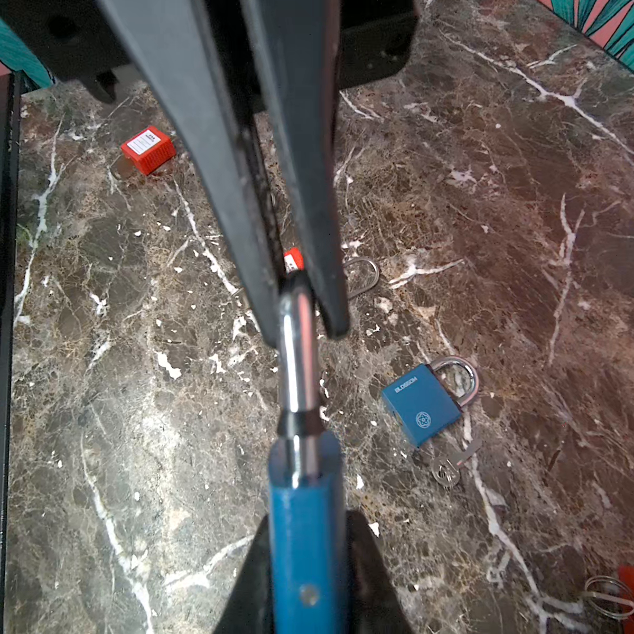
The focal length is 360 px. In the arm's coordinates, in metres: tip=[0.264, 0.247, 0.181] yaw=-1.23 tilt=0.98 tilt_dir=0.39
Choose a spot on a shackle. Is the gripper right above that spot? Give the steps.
Shackle: at (299, 357)
Going straight down, the gripper lands at: (322, 536)
Offset right in the image ≈ 0.003 m
Offset up in the image ≈ 0.024 m
Image right, in the arm's axes = (cos(yaw), sin(yaw)) = (cos(-1.23), sin(-1.23)) = (0.334, -0.942)
Image up, in the arm's axes = (-sin(yaw), cos(yaw)) = (0.942, 0.334)
Move = offset right × image right + offset up × image up = 0.003 × (0.334, -0.942) + 0.024 × (0.942, 0.334) = (0.024, 0.005) m
Target = tip + move = (0.264, 0.247) + (0.024, 0.005) = (0.288, 0.252) m
Length of the move = √(0.024² + 0.005²) = 0.025 m
Lined up (within 0.02 m)? 0.025 ≥ 0.02, so no
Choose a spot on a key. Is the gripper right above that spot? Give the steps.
Key: at (447, 469)
Going straight down, the gripper lands at: (322, 536)
Offset right in the image ≈ 0.089 m
Offset up in the image ≈ 0.038 m
Image right, in the arm's axes = (cos(yaw), sin(yaw)) = (cos(-1.23), sin(-1.23)) = (0.334, -0.942)
Image up, in the arm's axes = (-sin(yaw), cos(yaw)) = (0.942, 0.334)
Move = offset right × image right + offset up × image up = 0.089 × (0.334, -0.942) + 0.038 × (0.942, 0.334) = (0.066, -0.071) m
Target = tip + move = (0.264, 0.247) + (0.066, -0.071) = (0.330, 0.176) m
Length of the move = √(0.066² + (-0.071)²) = 0.097 m
Lined up (within 0.02 m)? 0.097 ≥ 0.02, so no
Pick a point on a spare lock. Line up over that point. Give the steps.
Spare lock: at (419, 408)
Going straight down, the gripper lands at: (322, 536)
Offset right in the image ≈ 0.072 m
Offset up in the image ≈ 0.074 m
Image right, in the arm's axes = (cos(yaw), sin(yaw)) = (cos(-1.23), sin(-1.23)) = (0.334, -0.942)
Image up, in the arm's axes = (-sin(yaw), cos(yaw)) = (0.942, 0.334)
Move = offset right × image right + offset up × image up = 0.072 × (0.334, -0.942) + 0.074 × (0.942, 0.334) = (0.094, -0.043) m
Target = tip + move = (0.264, 0.247) + (0.094, -0.043) = (0.358, 0.204) m
Length of the move = √(0.094² + (-0.043)²) = 0.103 m
Lined up before the move (within 0.02 m)? 0.103 ≥ 0.02, so no
